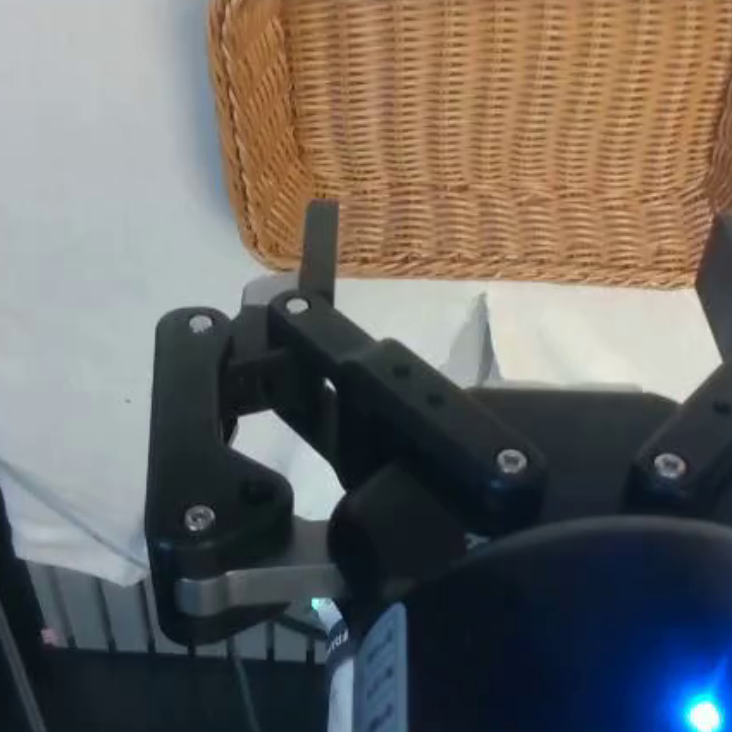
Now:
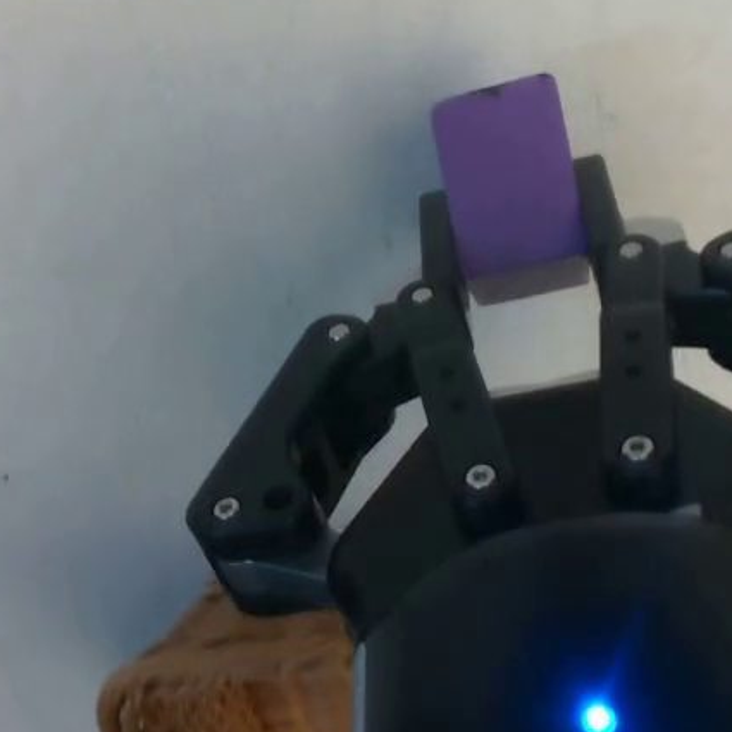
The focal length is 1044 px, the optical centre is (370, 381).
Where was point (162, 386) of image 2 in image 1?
out of view
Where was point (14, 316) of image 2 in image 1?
out of view
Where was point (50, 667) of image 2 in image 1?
[135, 44]
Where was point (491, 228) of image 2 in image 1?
out of view
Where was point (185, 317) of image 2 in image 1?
out of view
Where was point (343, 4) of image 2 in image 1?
out of view
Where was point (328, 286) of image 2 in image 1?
out of view
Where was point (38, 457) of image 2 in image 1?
out of view
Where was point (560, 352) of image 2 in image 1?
out of view
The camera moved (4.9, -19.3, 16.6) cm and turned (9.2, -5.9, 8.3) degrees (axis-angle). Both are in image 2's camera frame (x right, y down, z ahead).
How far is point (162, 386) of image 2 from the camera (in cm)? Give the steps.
Match in image 1: out of view, so can't triangulate
Depth ≈ 34.7 cm
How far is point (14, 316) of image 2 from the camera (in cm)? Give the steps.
Match in image 1: out of view, so can't triangulate
Depth ≈ 33.1 cm
